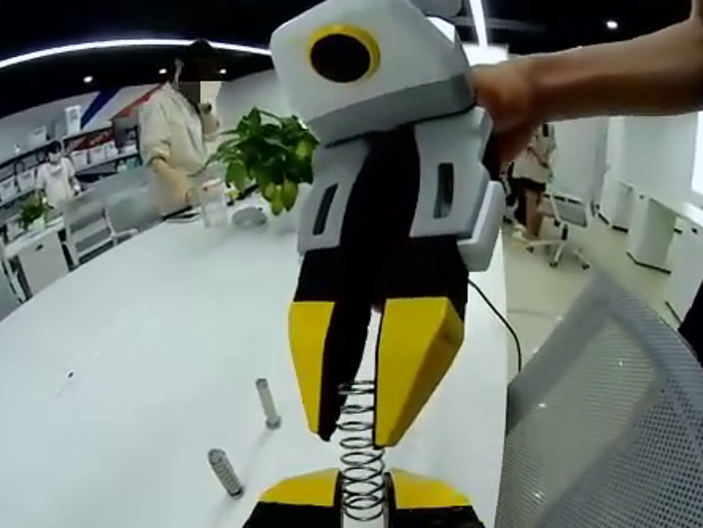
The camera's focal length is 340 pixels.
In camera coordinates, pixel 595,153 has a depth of 397.4 cm.
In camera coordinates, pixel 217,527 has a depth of 19.5 cm.
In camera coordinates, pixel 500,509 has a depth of 22.5 cm.
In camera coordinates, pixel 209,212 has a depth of 97.8 cm.
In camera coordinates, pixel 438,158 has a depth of 12.0 cm.
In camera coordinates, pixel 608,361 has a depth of 21.9 cm.
